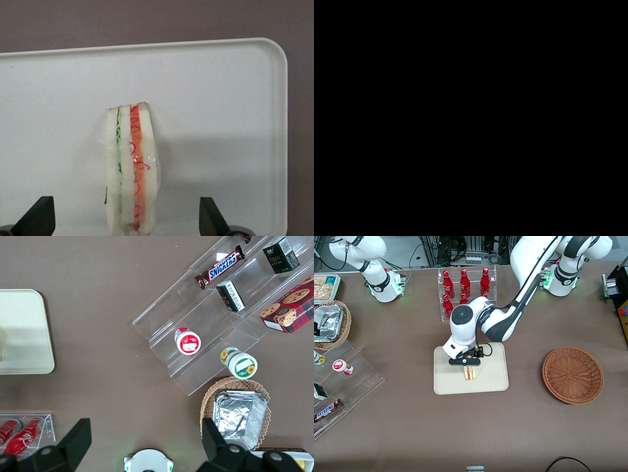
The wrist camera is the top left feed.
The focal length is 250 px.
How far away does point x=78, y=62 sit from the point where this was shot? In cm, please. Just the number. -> 29.0
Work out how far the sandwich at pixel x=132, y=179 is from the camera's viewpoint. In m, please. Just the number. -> 0.232
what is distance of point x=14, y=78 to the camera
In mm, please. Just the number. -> 287
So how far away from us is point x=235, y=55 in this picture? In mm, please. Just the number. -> 300
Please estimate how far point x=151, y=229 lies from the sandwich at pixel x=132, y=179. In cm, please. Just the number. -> 4.7
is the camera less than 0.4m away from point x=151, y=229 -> yep
